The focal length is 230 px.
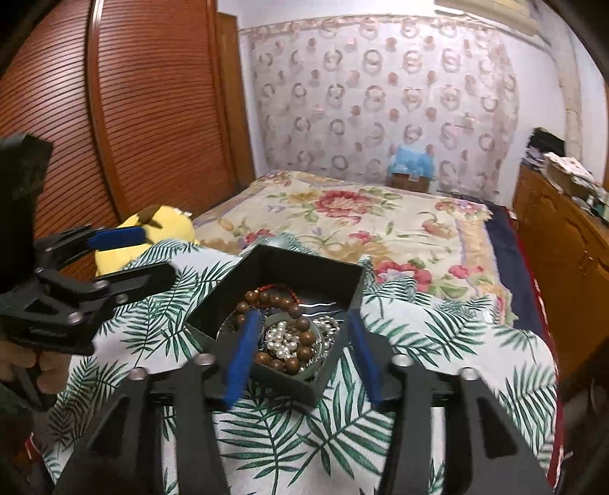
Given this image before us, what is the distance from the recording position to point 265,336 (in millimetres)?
209

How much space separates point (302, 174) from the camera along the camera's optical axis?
4.524ft

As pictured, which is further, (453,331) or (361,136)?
(361,136)

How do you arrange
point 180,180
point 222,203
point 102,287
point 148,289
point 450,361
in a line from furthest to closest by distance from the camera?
point 222,203 > point 180,180 > point 450,361 > point 148,289 > point 102,287

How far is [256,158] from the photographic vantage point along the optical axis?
218.6cm

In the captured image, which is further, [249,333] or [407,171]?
[407,171]

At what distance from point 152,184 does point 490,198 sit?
7.585ft

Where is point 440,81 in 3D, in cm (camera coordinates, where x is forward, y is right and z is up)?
(117.0, 104.1, 133.5)

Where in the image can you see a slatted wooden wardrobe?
(114, 114)

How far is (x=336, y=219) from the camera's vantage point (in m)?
0.990

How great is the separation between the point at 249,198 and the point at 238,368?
1134 mm

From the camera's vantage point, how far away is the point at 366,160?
1842 mm

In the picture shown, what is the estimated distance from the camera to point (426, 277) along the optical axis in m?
0.646

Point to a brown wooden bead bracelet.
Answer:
(267, 297)

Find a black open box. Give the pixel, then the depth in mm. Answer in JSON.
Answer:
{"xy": [305, 263], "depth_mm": 249}

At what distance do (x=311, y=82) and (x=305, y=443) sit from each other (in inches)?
85.63

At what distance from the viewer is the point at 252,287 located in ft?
0.879

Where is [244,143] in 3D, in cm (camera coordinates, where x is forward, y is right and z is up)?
(197.1, -54.9, 106.6)

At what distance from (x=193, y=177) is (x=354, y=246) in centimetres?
84.6

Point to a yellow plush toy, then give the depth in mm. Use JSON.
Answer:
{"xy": [164, 225], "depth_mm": 644}

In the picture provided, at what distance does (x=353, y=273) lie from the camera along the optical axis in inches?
8.87

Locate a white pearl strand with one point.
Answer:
(284, 339)
